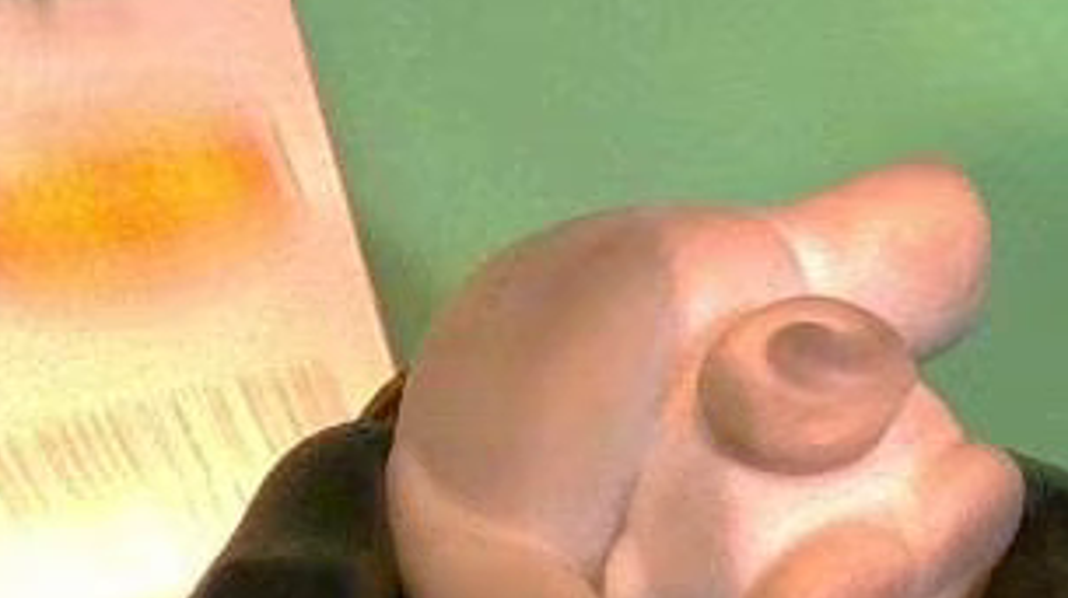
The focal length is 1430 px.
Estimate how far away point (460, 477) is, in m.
0.082
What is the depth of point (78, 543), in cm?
13.2
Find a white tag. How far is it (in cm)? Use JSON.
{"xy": [110, 281], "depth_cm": 14.2}
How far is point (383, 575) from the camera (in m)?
0.077
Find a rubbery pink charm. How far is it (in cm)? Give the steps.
Pixel: (677, 438)
Endpoints: (402, 564), (1014, 463)
Span in the image = sqrt((1014 - 402)^2 + (564 - 463)^2) = 620 px
Actual span ≈ 3.6 cm
Depth = focal length * actual span / span in the image = 1430 * 3.6 / 620 = 8.3 cm
